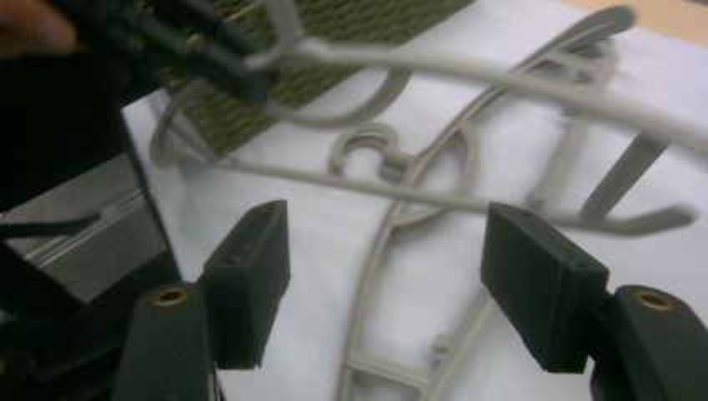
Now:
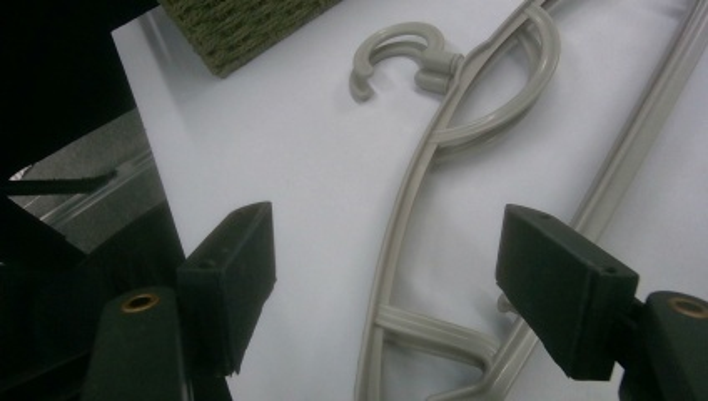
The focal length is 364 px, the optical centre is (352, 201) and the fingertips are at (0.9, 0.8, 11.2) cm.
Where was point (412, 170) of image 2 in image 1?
[373, 246]
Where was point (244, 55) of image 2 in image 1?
[241, 139]
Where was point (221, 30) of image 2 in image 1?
[223, 122]
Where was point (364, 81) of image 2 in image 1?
[339, 169]
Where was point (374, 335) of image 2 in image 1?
[345, 373]
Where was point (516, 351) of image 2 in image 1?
[440, 383]
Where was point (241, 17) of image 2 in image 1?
[240, 111]
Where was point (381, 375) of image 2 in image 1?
out of view
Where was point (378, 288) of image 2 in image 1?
[348, 337]
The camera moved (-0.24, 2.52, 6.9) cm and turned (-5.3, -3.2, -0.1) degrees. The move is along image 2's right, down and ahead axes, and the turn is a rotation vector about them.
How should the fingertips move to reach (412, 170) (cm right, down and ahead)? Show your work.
In image 1: (373, 246)
Lens distortion: small
With the camera's turn undone = (373, 246) rotated by (5.3, 3.2, 0.1) degrees = (393, 212)
Shift in y = 212 − 170 = 42 px
Pixels from centre = 212 − 201 = 11 px
Depth = (focal length × move down − pixels from centre × move ahead) / shift = (364 × 2.52 − 11 × 6.9) / 42 = (917.28 − 75.9) / 42 = 841.38 / 42 = 20.0 cm
Right of the camera = (x − centre x) × depth / focal length = (412 − 352) × 20.0 / 364 = 3.3 cm
Down from the camera = (y − centre y) × depth / focal length = (170 − 201) × 20.0 / 364 = -1.7 cm
From the fingertips = (right, down, depth) − fingertips = (3.3, -1.7, 20.0) − (0.9, 0.8, 11.2) = (2.4, -2.5, 8.8) cm
Is that point where the fingertips would close? no
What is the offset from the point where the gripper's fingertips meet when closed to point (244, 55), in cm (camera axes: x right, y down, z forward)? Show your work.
In image 1: (241, 139)
Lens distortion: small
With the camera's turn undone = (241, 139) rotated by (5.3, 3.2, 0.1) degrees = (261, 105)
Shift in y = 105 − 55 = 50 px
Pixels from centre = 105 − 201 = -96 px
Depth = (focal length × move down − pixels from centre × move ahead) / shift = (364 × 2.52 − (-96) × 6.9) / 50 = (917.28 − (-662.4)) / 50 = 1579.68 / 50 = 31.6 cm
Right of the camera = (x − centre x) × depth / focal length = (244 − 352) × 31.6 / 364 = -9.4 cm
Down from the camera = (y − centre y) × depth / focal length = (55 − 201) × 31.6 / 364 = -12.7 cm
From the fingertips = (right, down, depth) − fingertips = (-9.4, -12.7, 31.6) − (0.9, 0.8, 11.2) = (-10.3, -13.5, 20.4) cm
Is that point where the fingertips would close? no
